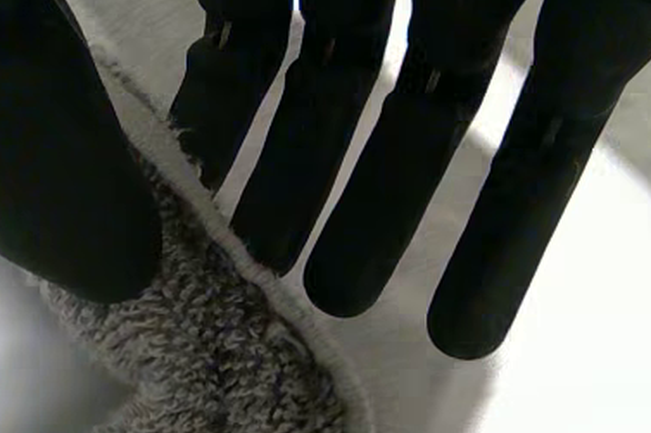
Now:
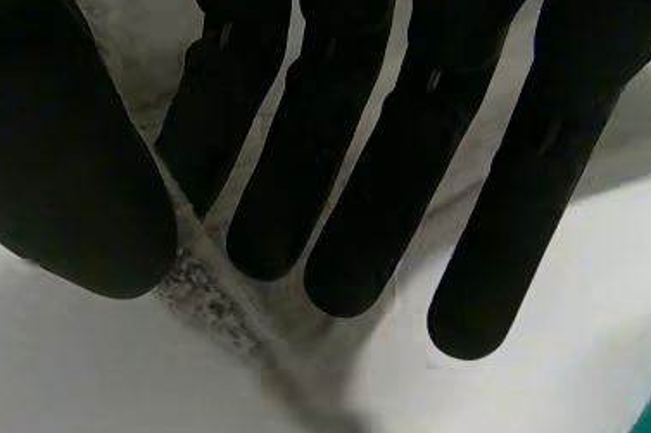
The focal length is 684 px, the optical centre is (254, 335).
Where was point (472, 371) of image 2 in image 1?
out of view
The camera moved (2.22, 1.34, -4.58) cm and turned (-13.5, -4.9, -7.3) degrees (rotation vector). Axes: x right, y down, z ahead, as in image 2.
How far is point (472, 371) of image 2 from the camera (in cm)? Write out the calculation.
Match in image 1: out of view, so can't triangulate
Depth by eye: about 27.6 cm
